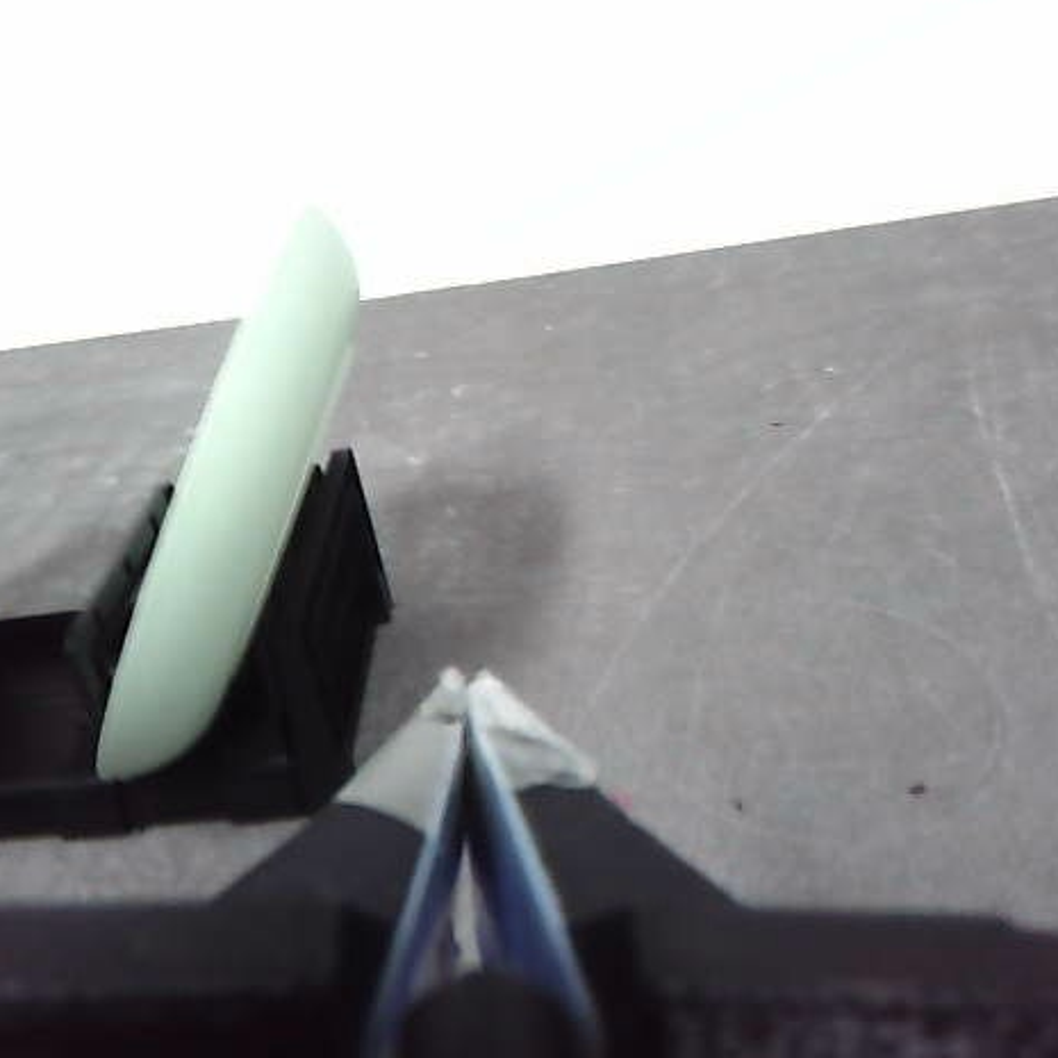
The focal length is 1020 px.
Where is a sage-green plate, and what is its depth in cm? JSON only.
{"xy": [237, 503], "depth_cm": 25.7}
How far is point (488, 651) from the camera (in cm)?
40.1
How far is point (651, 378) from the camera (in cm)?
58.3
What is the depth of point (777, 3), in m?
0.66
